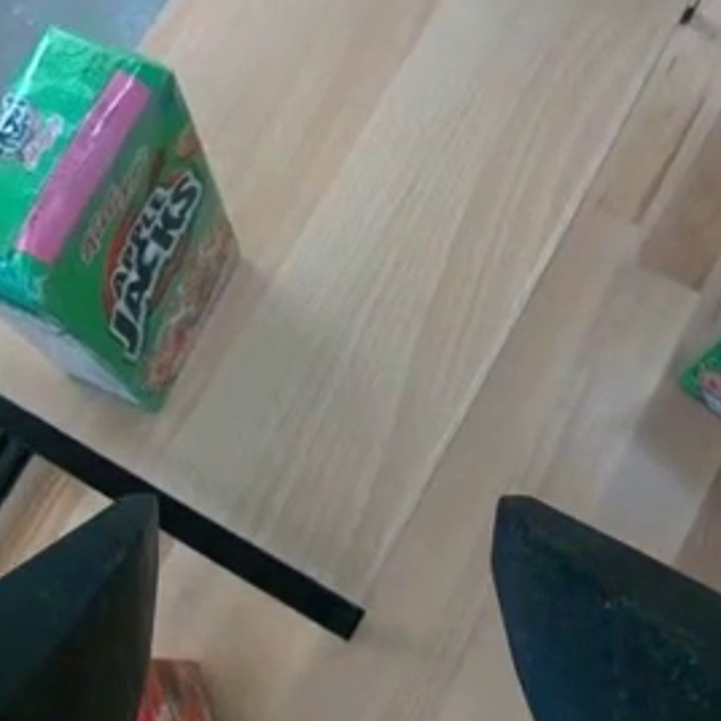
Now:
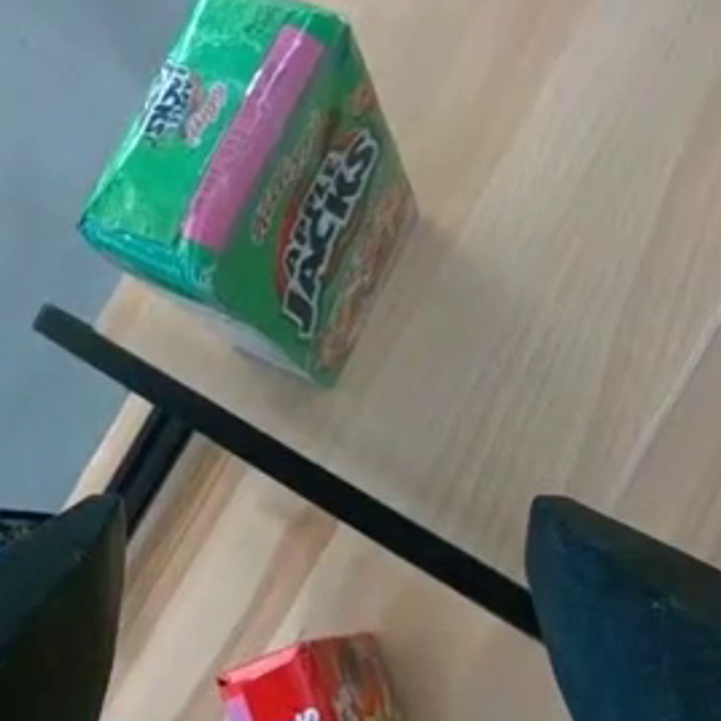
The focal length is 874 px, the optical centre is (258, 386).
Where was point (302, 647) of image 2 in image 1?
hidden
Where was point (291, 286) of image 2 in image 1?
[118, 307]
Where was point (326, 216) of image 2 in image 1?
[152, 246]
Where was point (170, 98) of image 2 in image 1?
[10, 126]
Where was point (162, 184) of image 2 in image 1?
[0, 202]
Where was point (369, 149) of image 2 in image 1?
[193, 189]
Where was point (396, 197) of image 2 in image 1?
[218, 237]
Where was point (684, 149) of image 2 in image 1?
[466, 211]
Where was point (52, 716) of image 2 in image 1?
on the gripper
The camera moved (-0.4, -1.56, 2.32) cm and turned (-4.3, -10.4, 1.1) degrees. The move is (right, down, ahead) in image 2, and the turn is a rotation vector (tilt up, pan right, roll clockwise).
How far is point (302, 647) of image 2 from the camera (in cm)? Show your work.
In image 1: hidden, so can't triangulate
Depth: about 31.9 cm
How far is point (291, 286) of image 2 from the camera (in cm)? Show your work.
In image 1: (118, 307)
Lens distortion: small
With the camera's turn undone = (118, 307) rotated by (4.3, 10.4, -1.1) degrees = (275, 243)
Parallax in y = 243 - 286 = -43 px
Pixels from centre = 243 - 386 = -143 px
Depth = (focal length * move down - pixels from centre * move ahead) / parallax = (874 * (-1.56) - (-143) * 2.32) / (-43) = (-1363.44 - (-331.76)) / (-43) = -1031.68 / (-43) = 24.0 cm
